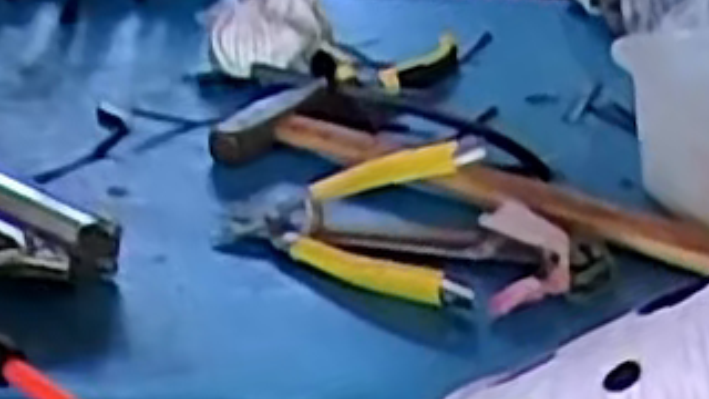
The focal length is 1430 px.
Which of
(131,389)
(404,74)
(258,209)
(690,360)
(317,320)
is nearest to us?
(690,360)

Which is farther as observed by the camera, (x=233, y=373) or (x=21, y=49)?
(x=21, y=49)

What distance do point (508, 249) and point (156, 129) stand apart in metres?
0.217

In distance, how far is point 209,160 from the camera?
0.744 m

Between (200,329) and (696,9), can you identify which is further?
(696,9)

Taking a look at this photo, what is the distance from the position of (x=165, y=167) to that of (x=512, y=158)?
7.02 inches

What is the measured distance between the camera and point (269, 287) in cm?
63.9

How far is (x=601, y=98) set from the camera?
33.20 inches

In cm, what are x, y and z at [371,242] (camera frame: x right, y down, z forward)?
(0.8, 2.0, 68.0)

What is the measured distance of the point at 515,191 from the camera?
701 millimetres

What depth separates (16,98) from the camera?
2.717 feet

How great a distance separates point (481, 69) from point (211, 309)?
31.4 cm

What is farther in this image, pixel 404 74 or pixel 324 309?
pixel 404 74

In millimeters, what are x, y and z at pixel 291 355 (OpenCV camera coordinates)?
(-25, 63, 585)

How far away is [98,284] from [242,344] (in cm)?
7.5

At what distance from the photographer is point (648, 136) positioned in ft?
2.447

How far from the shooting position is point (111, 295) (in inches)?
24.61

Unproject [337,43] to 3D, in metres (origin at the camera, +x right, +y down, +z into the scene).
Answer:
(-0.010, -0.096, 0.883)

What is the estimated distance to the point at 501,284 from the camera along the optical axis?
64.0 centimetres

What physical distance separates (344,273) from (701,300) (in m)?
0.430

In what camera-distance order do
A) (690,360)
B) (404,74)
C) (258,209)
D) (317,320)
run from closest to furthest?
(690,360)
(317,320)
(258,209)
(404,74)

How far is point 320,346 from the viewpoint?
0.595 m

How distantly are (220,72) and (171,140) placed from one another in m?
0.075
